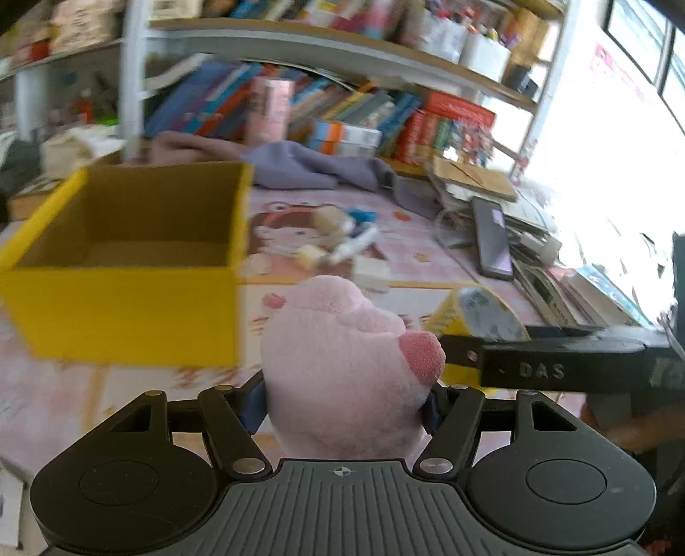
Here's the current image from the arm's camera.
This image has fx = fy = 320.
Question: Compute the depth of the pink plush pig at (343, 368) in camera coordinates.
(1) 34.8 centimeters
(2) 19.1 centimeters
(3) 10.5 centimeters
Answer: 3

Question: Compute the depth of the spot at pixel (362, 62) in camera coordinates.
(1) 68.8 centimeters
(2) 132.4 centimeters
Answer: 1

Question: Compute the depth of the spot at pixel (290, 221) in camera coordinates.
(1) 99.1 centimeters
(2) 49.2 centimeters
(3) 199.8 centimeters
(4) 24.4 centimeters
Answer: 2

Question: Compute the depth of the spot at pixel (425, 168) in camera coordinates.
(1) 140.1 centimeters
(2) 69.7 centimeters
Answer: 2

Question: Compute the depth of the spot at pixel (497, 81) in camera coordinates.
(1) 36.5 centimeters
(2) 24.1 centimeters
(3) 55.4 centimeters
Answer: 3

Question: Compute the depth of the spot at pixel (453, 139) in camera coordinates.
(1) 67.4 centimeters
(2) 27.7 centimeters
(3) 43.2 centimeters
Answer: 1

